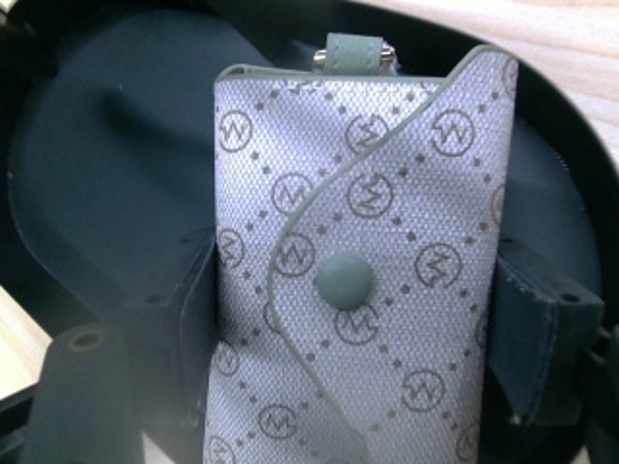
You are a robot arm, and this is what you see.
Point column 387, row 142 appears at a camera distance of 0.08 m.
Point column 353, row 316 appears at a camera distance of 0.08 m.
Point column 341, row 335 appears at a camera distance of 0.08 m.
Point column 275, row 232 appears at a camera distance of 0.08 m.
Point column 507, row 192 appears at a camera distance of 0.13 m.
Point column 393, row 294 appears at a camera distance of 0.08 m.
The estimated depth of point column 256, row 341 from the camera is 0.08 m.
